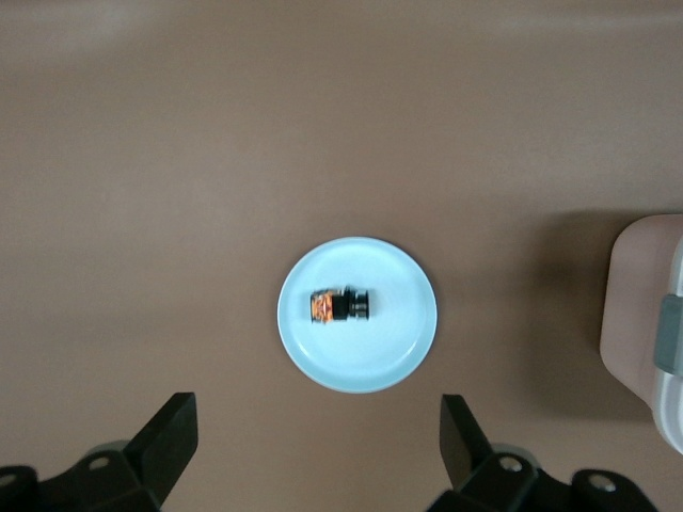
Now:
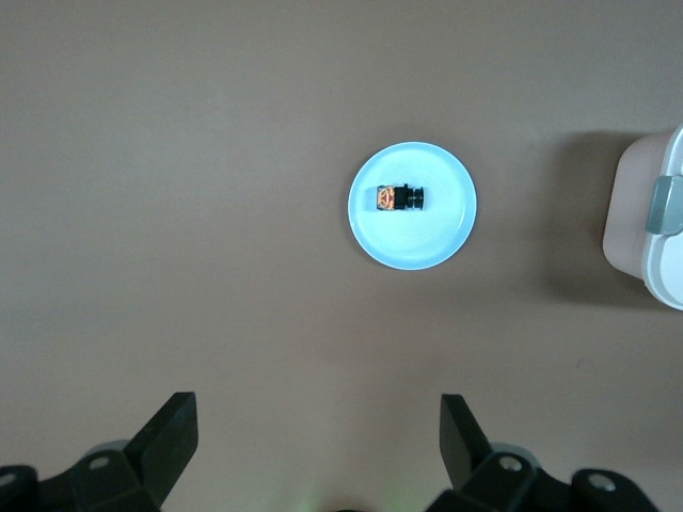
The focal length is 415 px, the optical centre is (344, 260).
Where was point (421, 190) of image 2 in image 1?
[365, 296]
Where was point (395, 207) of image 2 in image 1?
[334, 318]
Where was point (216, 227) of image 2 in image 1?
[122, 344]
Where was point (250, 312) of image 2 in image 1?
hidden
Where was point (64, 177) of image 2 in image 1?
out of view
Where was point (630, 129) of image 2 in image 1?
[623, 206]
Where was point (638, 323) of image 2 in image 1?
[653, 440]
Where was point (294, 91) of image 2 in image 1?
[204, 178]
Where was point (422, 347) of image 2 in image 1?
[383, 477]
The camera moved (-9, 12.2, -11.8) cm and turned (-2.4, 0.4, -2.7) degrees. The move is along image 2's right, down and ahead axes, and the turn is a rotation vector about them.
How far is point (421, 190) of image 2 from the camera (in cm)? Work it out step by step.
In image 1: (365, 296)
Lens distortion: small
Without the rotation = (365, 296) rotated by (2.4, -0.4, 2.7) degrees = (361, 279)
Disparity in y = 279 - 190 = 89 px
Pixels from centre = 279 - 260 = 19 px
Depth = (focal length * move down - pixels from centre * move ahead) / disparity = (415 * 12.2 - 19 * (-11.8)) / 89 = (5063 - (-224.2)) / 89 = 5287.2 / 89 = 59.4 cm
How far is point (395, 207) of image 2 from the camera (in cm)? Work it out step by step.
In image 1: (334, 318)
Lens distortion: small
Without the rotation = (334, 318) rotated by (2.4, -0.4, 2.7) degrees = (329, 300)
Disparity in y = 300 - 207 = 93 px
Pixels from centre = 300 - 260 = 40 px
Depth = (focal length * move down - pixels from centre * move ahead) / disparity = (415 * 12.2 - 40 * (-11.8)) / 93 = (5063 - (-472)) / 93 = 5535 / 93 = 59.5 cm
